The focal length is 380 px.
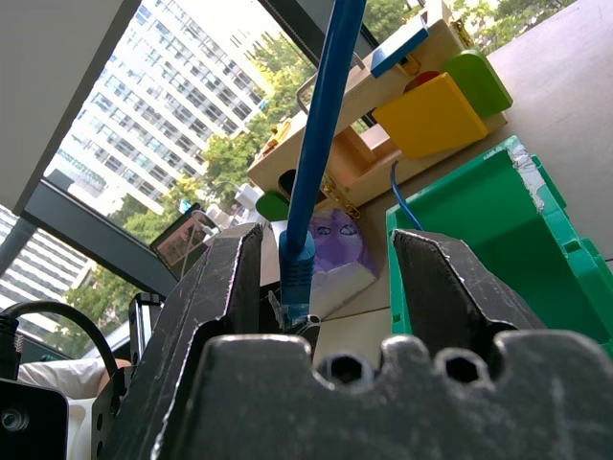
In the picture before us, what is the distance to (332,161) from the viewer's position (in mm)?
551

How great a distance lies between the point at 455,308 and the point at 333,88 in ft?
0.159

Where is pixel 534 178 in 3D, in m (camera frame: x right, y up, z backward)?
(0.171, 0.038, -0.273)

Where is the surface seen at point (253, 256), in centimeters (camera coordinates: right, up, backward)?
(-1.2, -0.7, -9.8)

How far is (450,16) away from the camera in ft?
1.425

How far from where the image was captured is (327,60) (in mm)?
73

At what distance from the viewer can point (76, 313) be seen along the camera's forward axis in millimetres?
189

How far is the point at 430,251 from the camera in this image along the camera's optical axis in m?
0.082

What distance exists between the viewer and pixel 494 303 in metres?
0.065

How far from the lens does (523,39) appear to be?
0.571 metres

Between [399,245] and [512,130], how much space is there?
0.411m

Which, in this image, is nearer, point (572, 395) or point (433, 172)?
point (572, 395)

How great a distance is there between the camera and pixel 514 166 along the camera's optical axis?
0.296 meters

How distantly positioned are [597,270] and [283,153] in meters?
0.422

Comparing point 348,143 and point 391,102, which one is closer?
point 391,102

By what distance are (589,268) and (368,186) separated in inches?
14.37

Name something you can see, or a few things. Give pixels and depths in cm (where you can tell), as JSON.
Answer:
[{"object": "bin", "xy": [480, 240], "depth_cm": 34.8}, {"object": "cable", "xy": [321, 144]}]

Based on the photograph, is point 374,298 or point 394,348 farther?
point 374,298
